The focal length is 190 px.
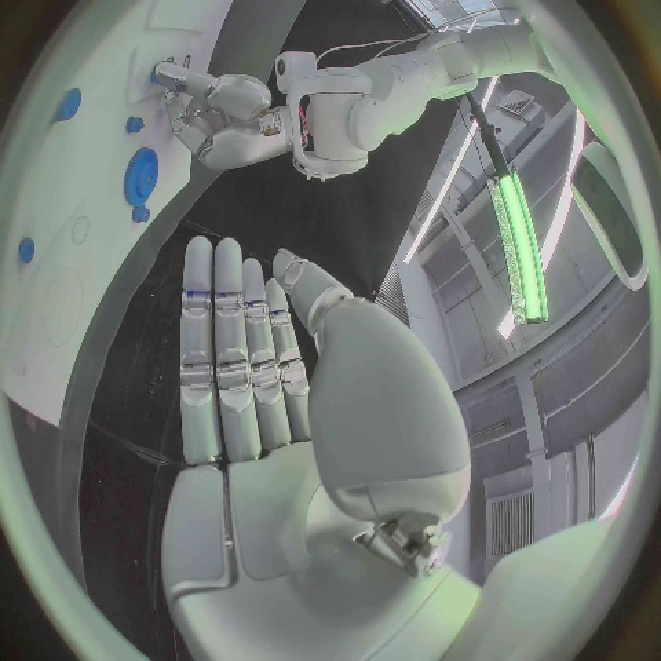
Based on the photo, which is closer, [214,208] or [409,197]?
[214,208]

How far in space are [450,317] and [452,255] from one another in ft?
2.424

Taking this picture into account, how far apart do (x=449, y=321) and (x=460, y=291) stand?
0.387 m

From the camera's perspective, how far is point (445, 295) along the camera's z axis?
93.27 inches

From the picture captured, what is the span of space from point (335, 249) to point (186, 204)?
879mm

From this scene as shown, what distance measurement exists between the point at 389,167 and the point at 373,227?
31.9 cm

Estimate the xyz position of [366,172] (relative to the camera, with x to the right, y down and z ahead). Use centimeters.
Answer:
(23.8, -70.6, 88.3)

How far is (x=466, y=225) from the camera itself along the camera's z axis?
2.098 m

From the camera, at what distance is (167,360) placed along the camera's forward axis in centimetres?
59.0

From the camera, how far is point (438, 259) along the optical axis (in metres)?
2.439

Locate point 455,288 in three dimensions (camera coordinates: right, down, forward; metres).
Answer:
(1.880, -0.479, 2.260)

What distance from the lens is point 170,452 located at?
1.643 ft

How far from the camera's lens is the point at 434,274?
249.9 cm

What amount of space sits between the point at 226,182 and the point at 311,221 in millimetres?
476

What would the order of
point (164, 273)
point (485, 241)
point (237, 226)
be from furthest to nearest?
point (485, 241), point (237, 226), point (164, 273)

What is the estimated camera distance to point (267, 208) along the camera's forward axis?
0.843 metres

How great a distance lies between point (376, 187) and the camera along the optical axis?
0.945m

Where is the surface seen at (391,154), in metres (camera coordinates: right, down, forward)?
(0.392, -0.819, 0.858)

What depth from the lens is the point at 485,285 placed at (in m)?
1.507

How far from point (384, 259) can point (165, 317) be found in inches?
51.10

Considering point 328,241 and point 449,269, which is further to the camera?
point 449,269

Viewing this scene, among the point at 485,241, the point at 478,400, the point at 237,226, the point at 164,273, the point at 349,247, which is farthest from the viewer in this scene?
the point at 485,241

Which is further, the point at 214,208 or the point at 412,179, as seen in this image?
the point at 412,179
